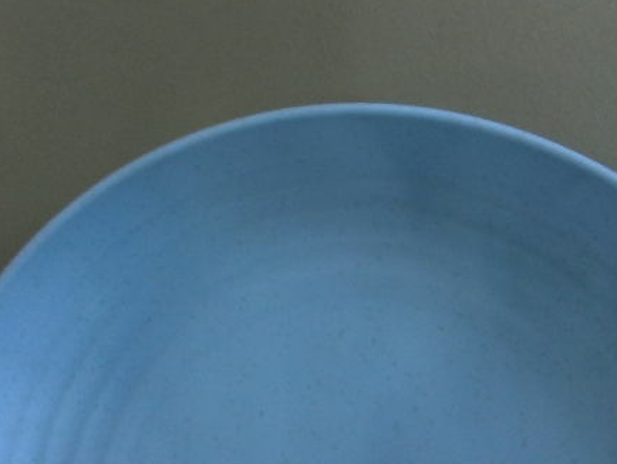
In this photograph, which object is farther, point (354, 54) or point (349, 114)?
point (354, 54)

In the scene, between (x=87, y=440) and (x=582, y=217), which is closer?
(x=582, y=217)

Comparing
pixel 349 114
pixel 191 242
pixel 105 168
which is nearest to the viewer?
pixel 349 114

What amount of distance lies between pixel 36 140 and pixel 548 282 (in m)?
0.153

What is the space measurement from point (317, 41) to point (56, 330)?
10.6 cm

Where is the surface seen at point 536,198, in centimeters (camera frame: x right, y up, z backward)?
(5.5, 0.8, -15.8)

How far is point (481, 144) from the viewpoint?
0.153 m

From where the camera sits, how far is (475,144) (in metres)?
0.153

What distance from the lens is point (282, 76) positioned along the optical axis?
0.188m

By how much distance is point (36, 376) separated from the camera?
17.6 centimetres

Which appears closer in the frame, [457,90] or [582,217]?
[582,217]

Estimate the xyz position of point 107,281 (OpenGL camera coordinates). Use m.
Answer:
(-0.053, -0.013, -0.174)

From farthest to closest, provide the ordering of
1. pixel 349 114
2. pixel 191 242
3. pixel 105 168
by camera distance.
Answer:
pixel 105 168
pixel 191 242
pixel 349 114

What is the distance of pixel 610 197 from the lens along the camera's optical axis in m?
0.151

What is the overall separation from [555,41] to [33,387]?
0.167 meters

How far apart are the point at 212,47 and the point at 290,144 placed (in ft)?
0.167

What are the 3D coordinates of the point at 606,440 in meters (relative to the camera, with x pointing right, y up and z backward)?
(0.075, -0.053, -0.164)

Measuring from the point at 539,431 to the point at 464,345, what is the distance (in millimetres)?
29

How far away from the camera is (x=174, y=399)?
0.601ft

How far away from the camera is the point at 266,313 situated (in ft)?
0.593

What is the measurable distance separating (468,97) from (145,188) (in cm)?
8.9

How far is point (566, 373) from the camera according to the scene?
16.7 cm

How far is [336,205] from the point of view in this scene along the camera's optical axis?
0.570 ft
